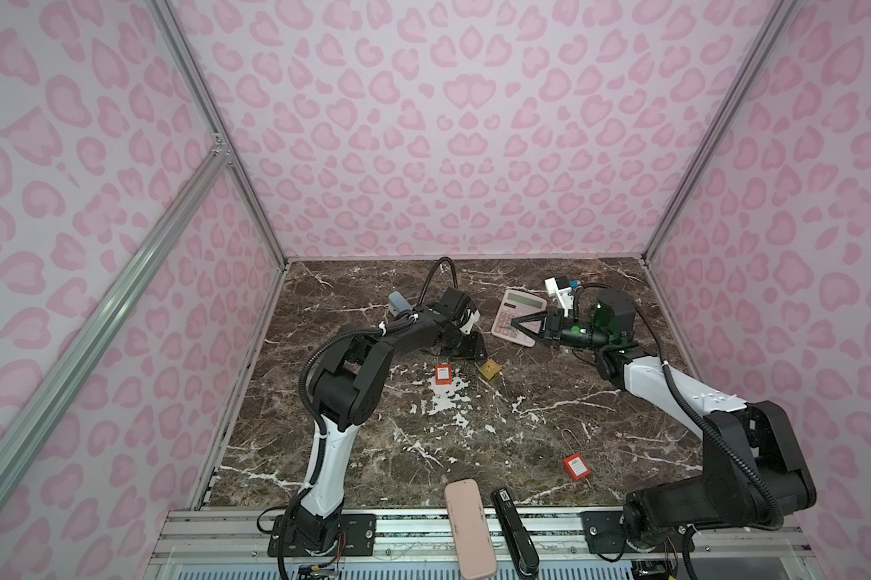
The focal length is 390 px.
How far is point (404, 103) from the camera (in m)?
0.907
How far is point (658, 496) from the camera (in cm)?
61.9
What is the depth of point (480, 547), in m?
0.714
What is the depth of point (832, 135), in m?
0.699
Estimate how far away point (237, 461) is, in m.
0.846
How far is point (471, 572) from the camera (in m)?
0.690
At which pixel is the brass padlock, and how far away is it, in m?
(489, 368), 0.968 m
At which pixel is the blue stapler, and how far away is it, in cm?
(398, 303), 104.4 cm
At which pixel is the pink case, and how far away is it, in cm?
(476, 554), 70.7 cm
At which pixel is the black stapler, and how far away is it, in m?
(527, 560), 0.671 m
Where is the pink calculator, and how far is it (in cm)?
(515, 304), 108.0 cm
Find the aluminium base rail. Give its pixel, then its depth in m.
(739, 543), 0.741 m
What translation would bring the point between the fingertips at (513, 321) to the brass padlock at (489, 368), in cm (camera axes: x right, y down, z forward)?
-2.9, 13.2, 16.5
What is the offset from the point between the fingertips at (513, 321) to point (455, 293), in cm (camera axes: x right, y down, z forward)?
-11.8, -5.8, 3.3
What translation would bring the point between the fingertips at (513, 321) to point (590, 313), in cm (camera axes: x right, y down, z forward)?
13.7, -2.1, -6.3
